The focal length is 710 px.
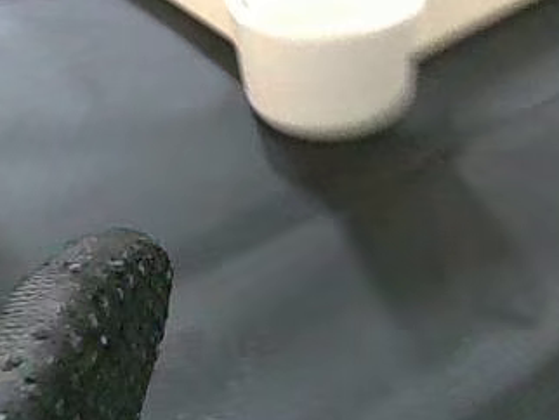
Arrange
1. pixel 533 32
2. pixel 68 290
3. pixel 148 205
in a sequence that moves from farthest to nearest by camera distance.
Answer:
1. pixel 533 32
2. pixel 148 205
3. pixel 68 290

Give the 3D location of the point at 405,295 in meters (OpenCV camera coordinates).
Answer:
(0.031, 0.021, 0.174)

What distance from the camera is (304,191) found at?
8.13 inches

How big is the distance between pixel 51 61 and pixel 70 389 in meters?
0.23

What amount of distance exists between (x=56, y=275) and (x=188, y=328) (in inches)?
3.63

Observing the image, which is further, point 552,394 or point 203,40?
point 203,40

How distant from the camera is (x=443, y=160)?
8.30 inches

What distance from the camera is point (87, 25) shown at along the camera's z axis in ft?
0.97

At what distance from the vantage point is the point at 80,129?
0.24m

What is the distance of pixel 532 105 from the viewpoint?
0.23 meters

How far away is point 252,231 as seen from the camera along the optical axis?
0.20 metres

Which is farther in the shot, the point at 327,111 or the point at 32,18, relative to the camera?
the point at 32,18

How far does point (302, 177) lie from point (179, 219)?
38mm

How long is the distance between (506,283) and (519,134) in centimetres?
6.4

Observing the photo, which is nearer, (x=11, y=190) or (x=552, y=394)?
(x=552, y=394)

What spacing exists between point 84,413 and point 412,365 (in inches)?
4.01

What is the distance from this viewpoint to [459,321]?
0.17 m

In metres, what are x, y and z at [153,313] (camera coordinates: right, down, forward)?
(-0.017, 0.014, 0.096)

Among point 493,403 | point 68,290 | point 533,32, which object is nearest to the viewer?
point 68,290

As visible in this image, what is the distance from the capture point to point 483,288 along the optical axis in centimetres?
17.3

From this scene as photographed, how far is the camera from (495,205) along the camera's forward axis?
0.20 m

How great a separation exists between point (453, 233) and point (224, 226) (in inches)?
2.49

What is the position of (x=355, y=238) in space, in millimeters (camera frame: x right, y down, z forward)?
(21, 8, 191)
